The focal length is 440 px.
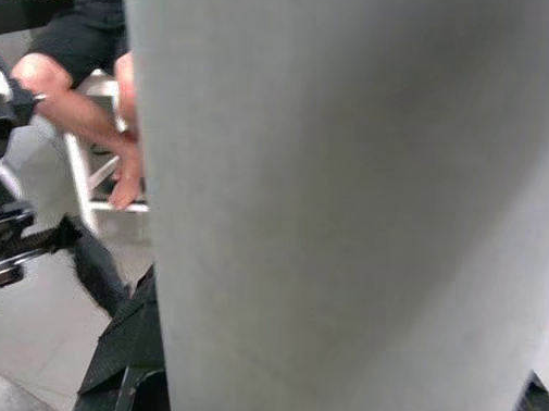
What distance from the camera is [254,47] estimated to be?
0.05 meters

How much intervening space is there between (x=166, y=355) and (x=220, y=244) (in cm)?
2.0

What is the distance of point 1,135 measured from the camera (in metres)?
0.21

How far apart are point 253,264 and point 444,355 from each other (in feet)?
0.08

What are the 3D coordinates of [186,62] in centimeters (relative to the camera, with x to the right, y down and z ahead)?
(-1.0, -1.6, 4.9)

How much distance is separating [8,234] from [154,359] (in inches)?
7.56

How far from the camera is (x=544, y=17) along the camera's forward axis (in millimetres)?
46

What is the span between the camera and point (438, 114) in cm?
4.6

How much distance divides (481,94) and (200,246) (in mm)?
36

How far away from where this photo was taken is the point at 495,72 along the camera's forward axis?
1.80 inches

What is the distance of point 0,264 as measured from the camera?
0.21 meters

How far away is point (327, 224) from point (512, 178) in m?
0.02

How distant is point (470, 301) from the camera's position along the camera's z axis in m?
0.05

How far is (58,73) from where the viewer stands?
0.92m

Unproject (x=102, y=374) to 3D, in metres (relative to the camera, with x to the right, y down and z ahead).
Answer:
(-0.026, 0.025, 0.065)

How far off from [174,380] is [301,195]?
0.106 ft

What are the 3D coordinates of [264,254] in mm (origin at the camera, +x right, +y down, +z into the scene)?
(-1, 6, 52)

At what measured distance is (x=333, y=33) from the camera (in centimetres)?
4.4
